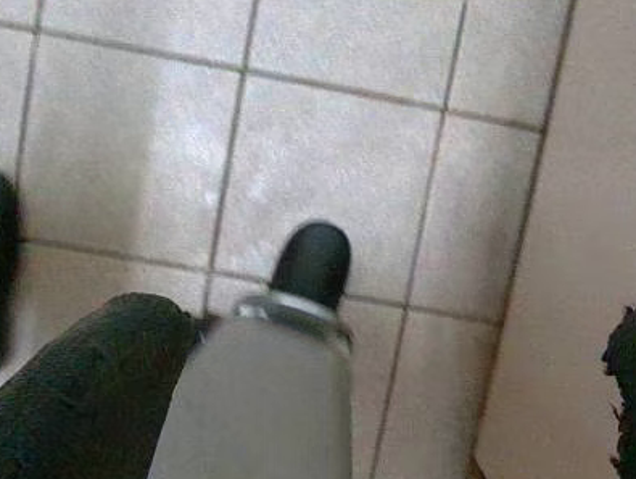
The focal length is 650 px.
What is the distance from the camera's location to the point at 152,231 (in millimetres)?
626

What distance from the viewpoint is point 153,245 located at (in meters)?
0.628

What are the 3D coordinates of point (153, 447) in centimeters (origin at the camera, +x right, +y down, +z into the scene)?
(-2.3, 3.0, 9.4)

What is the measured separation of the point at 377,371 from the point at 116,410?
1.889 ft

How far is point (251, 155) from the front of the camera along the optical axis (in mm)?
619

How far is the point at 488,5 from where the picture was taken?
1.986 feet

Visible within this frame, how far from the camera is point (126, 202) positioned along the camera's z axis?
624mm

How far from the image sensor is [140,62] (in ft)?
2.022

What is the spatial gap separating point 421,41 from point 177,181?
26.2 cm

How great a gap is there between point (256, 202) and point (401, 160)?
142mm

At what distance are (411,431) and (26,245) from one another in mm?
410

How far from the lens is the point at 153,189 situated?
623 mm

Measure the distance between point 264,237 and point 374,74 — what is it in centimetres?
18.3

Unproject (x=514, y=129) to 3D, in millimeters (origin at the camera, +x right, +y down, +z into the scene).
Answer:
(185, -103, 612)

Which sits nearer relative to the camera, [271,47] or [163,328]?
[163,328]

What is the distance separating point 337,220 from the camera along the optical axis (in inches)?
24.43

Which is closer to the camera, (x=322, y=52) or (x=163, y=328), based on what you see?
(x=163, y=328)

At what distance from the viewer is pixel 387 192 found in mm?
618

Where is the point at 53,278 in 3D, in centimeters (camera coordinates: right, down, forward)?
(-24.9, 3.7, 63.1)

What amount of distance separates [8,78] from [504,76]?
1.500 feet
